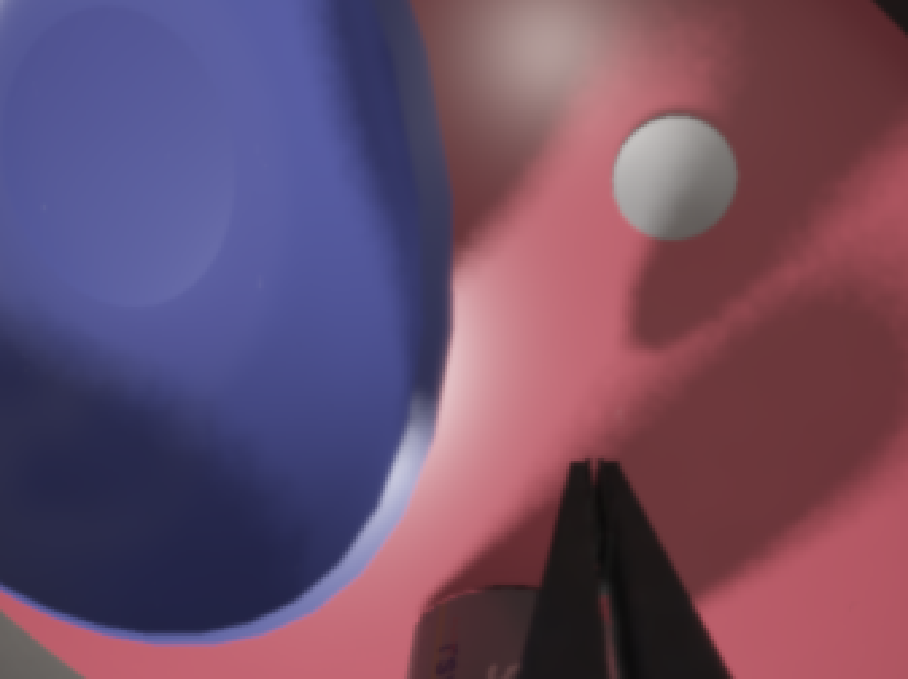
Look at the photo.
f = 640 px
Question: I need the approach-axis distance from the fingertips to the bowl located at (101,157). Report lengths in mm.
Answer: 22 millimeters

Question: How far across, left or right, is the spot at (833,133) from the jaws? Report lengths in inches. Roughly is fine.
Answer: 2 inches right

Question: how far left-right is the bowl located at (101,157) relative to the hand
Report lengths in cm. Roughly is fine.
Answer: 9 centimeters left

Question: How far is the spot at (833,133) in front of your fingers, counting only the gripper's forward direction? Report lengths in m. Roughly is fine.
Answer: 0.03 meters

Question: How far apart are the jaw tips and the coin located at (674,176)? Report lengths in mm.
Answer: 53 millimeters

